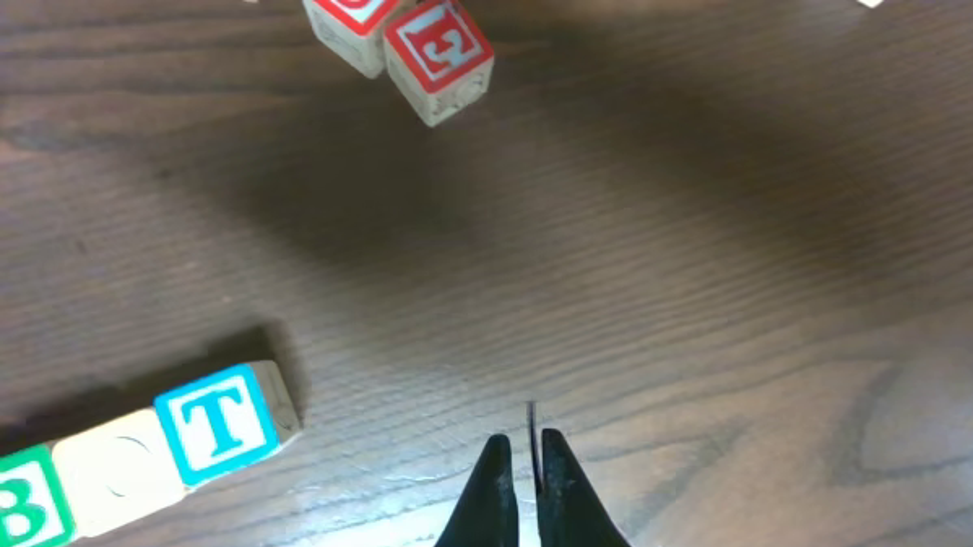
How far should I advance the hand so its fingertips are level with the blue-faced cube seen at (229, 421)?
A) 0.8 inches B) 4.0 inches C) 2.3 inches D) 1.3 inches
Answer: C)
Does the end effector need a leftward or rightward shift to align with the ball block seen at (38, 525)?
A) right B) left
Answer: B)
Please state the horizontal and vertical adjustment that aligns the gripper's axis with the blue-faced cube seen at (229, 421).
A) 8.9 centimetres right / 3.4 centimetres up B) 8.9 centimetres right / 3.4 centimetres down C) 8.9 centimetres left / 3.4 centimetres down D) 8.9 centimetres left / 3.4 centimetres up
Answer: C)
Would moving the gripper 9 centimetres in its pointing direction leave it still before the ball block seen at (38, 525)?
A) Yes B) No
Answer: B)
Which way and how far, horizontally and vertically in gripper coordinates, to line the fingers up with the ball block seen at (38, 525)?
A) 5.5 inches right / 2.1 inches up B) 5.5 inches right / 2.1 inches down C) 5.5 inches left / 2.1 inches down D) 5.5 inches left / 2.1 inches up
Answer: C)
